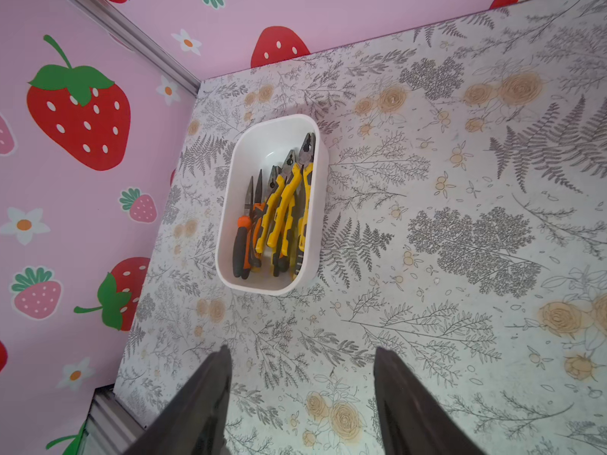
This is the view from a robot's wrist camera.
How far off is the white storage box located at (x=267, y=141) from the hand's fingertips in centimetres? Round it. 40 centimeters.
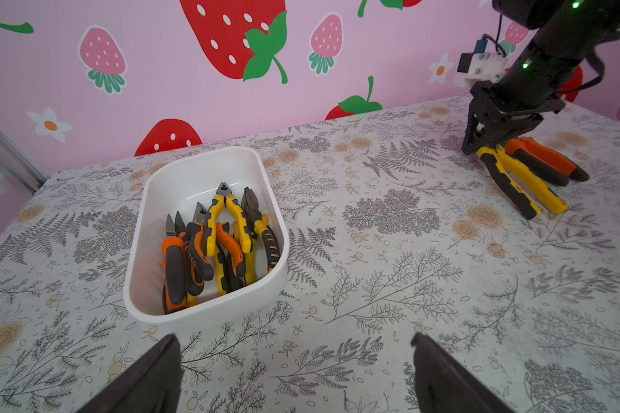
How far off is the pliers located at (x=224, y=199) from the hand's fingertips in centimetres? Round it. 28 centimeters.
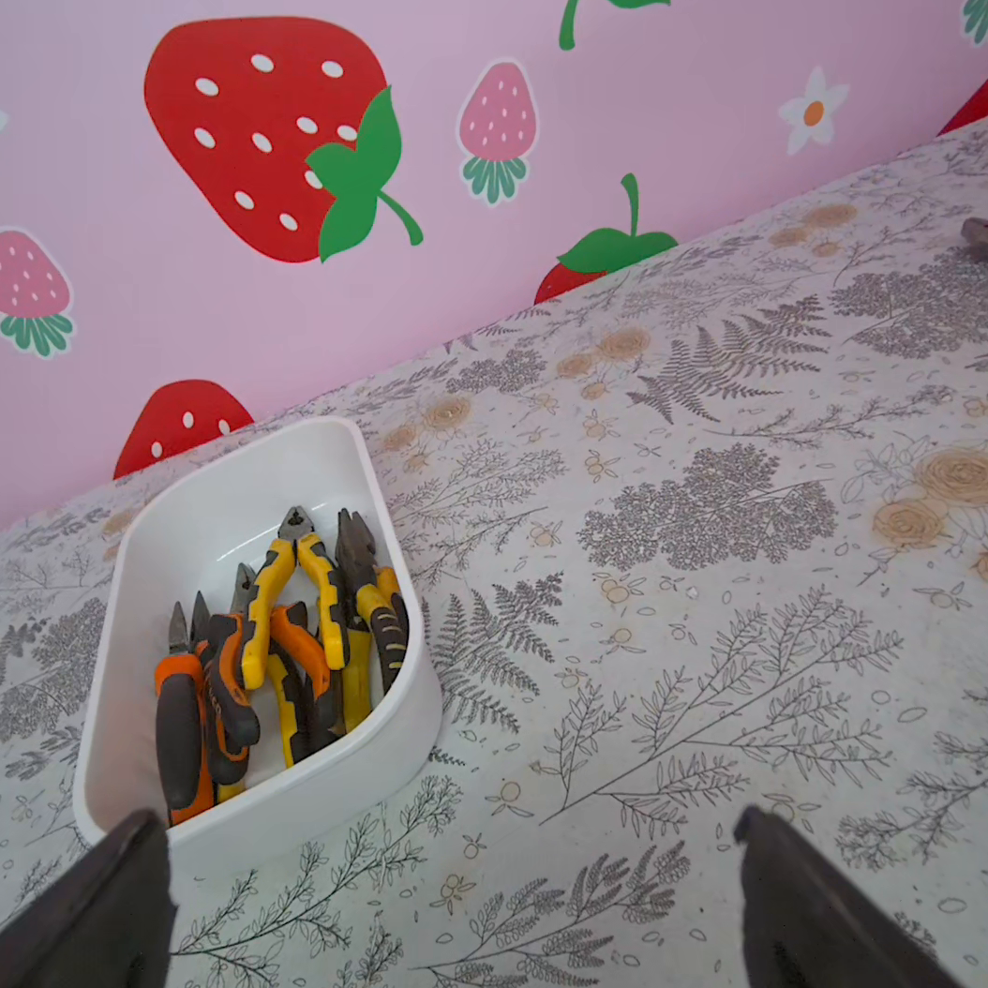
How far off is the white storage box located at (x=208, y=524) from the hand's fingertips in centimetres? Round it. 37 centimeters.
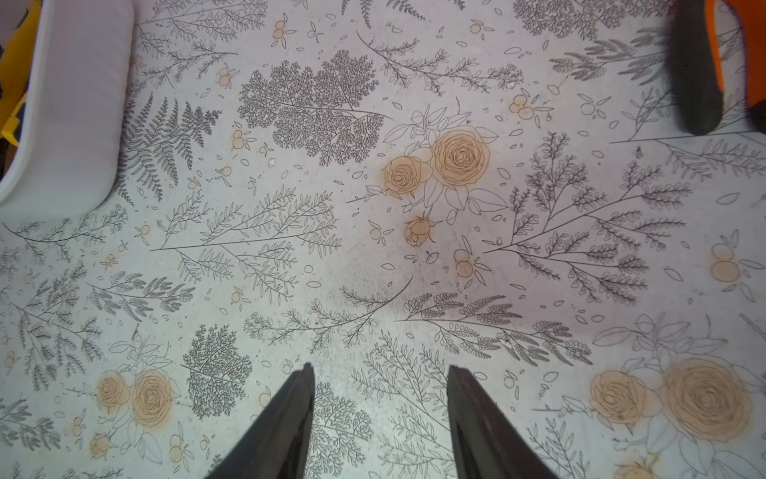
How far off is the white storage box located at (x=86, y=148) from the hand's fingertips in centimetres? Round it. 27 centimeters.
